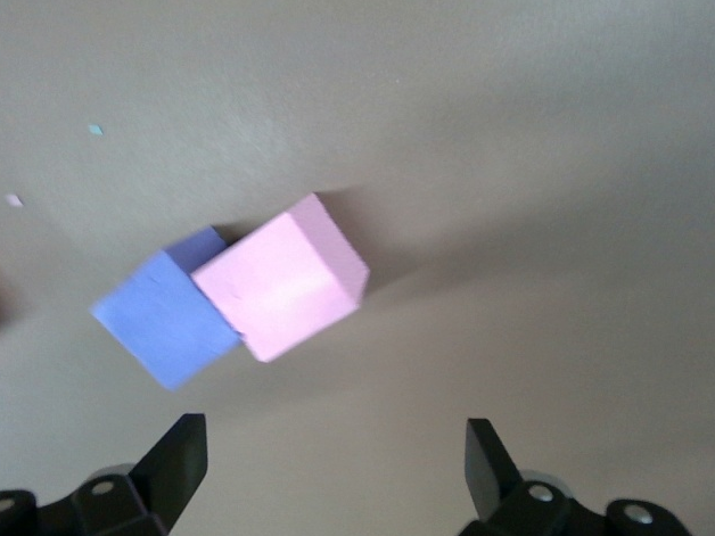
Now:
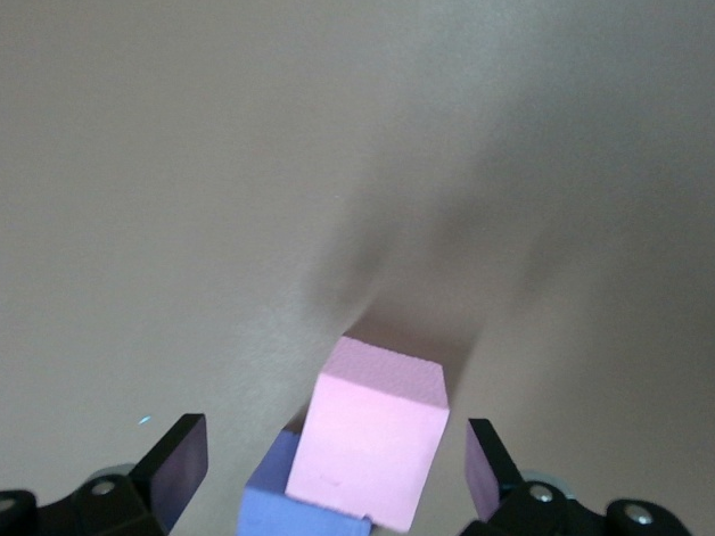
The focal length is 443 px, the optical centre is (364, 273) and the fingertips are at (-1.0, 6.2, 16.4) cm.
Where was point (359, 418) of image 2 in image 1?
[290, 265]
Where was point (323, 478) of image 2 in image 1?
[230, 287]
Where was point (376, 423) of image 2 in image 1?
[299, 278]
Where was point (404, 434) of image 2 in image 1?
[313, 299]
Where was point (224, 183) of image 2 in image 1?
out of view
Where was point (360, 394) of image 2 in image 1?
[304, 249]
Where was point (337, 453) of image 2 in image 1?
[254, 277]
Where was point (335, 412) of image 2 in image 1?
[276, 248]
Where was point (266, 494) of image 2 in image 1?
[177, 267]
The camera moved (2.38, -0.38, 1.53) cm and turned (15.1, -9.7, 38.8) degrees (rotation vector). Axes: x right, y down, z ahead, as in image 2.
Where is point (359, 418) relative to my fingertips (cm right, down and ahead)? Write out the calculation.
Match in image 1: (290, 265)
Lens distortion: small
With the camera's turn undone = (290, 265) rotated by (-15.1, 9.7, -38.8) degrees = (410, 400)
Parallax in x = 410 - 359 = 51 px
Pixels from centre = 410 - 364 = 46 px
Depth = (focal length * move right - pixels from centre * move ahead) / parallax = (443 * 2.38 - 46 * 1.53) / 51 = (1054.34 - 70.38) / 51 = 983.96 / 51 = 19.3 cm
Right of the camera = (x - centre x) * depth / focal length = (359 - 364) * 19.3 / 443 = -0.2 cm
Down from the camera = (y - centre y) * depth / focal length = (418 - 273) * 19.3 / 443 = 6.3 cm
Offset = (right, down, depth) - fingertips = (-0.2, 6.3, 19.3) - (-1.0, 6.2, 16.4) = (0.8, 0.1, 2.9) cm
Would closing now pinch that exact spot? no
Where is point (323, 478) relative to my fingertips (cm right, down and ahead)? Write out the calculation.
Match in image 1: (230, 287)
Lens distortion: small
With the camera's turn undone = (230, 287) rotated by (-15.1, 9.7, -38.8) degrees = (376, 457)
Parallax in x = 376 - 323 = 53 px
Pixels from centre = 376 - 364 = 12 px
Depth = (focal length * move right - pixels from centre * move ahead) / parallax = (443 * 2.38 - 12 * 1.53) / 53 = (1054.34 - 18.36) / 53 = 1035.98 / 53 = 19.5 cm
Right of the camera = (x - centre x) * depth / focal length = (323 - 364) * 19.5 / 443 = -1.8 cm
Down from the camera = (y - centre y) * depth / focal length = (478 - 273) * 19.5 / 443 = 9.0 cm
Offset = (right, down, depth) - fingertips = (-1.8, 9.0, 19.5) - (-1.0, 6.2, 16.4) = (-0.8, 2.8, 3.1) cm
Would closing now pinch that exact spot? no
